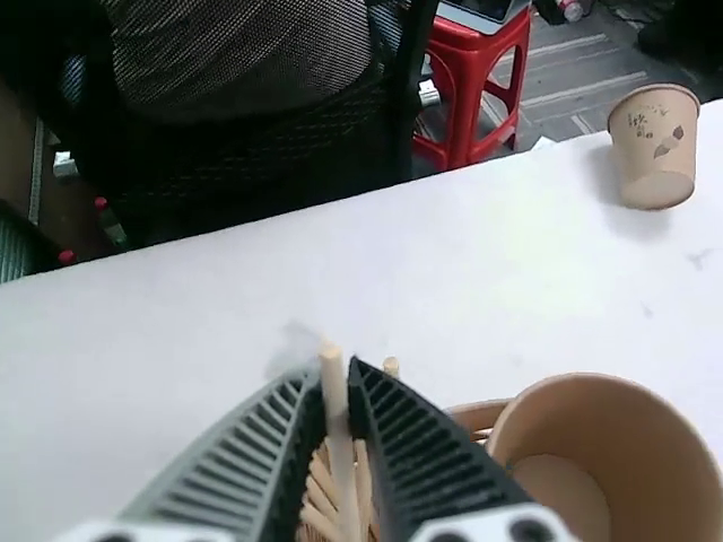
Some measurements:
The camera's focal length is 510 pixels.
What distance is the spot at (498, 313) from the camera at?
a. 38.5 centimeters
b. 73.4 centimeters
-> a
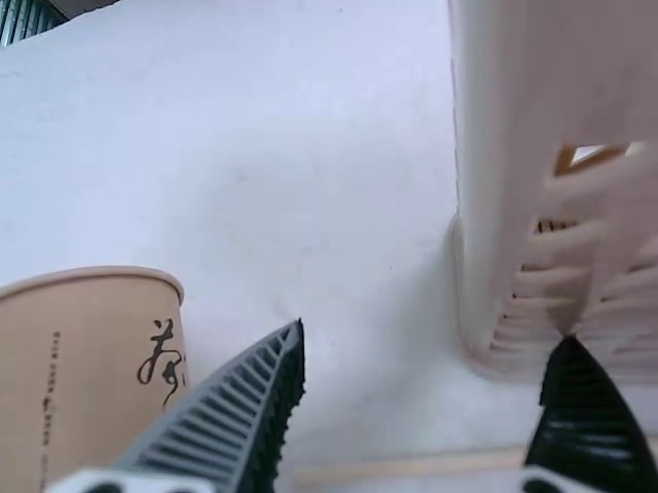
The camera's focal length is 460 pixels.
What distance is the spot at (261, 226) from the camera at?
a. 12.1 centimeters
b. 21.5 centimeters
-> b
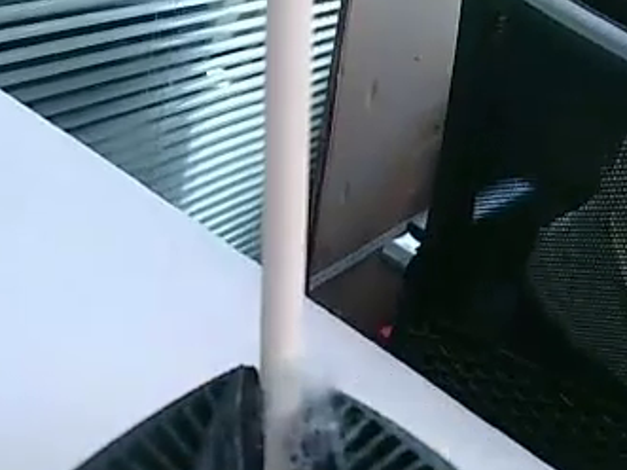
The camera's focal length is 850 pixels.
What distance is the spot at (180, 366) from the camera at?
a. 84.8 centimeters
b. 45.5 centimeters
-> b
